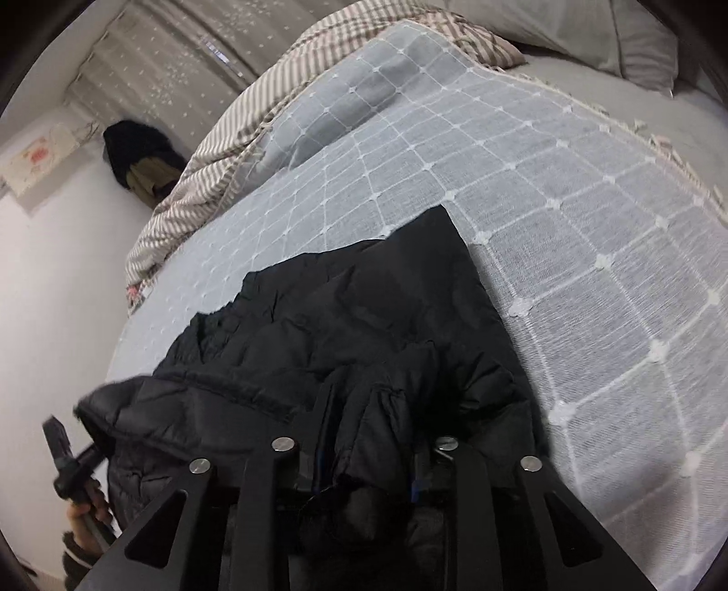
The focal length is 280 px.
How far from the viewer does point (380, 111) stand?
18.08 inches

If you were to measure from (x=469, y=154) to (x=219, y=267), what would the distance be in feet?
1.480

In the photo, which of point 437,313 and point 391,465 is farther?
point 437,313

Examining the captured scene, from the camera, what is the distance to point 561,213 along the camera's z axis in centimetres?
15.8

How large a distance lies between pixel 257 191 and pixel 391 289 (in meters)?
0.590

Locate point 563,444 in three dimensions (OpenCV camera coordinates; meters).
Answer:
(0.098, 0.061, 0.102)

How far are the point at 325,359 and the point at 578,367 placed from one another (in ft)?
0.504

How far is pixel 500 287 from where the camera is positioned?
0.164 metres

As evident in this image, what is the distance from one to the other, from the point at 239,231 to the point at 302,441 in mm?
542

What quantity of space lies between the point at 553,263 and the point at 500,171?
11.8 centimetres

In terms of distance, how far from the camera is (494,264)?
0.174 meters

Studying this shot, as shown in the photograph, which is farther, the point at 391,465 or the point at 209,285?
the point at 209,285

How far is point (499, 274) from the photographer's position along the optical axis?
16.8cm

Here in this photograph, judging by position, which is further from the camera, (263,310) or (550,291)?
(263,310)

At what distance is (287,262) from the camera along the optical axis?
0.964 feet

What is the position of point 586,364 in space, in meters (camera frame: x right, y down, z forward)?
(0.117, 0.023, 0.112)

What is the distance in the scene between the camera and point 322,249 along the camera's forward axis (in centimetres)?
29.9

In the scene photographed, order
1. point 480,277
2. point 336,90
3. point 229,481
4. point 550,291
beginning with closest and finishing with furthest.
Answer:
point 229,481
point 550,291
point 480,277
point 336,90

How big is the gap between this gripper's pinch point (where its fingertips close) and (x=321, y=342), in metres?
0.071

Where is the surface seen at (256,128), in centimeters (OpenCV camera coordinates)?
(-26.9, -47.8, 54.1)

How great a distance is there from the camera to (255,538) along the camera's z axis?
4.2cm

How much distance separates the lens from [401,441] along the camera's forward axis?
8.9 centimetres

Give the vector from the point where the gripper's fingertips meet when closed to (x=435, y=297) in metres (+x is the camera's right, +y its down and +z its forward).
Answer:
(0.041, -0.050, 0.031)

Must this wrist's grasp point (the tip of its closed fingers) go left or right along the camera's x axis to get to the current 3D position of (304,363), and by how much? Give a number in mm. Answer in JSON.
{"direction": "left", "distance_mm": 41}

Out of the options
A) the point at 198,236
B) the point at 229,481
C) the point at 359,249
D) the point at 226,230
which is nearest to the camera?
the point at 229,481

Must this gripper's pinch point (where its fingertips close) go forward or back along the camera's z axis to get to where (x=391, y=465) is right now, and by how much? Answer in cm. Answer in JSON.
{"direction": "back", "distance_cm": 4.7}

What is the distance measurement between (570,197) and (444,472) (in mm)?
214
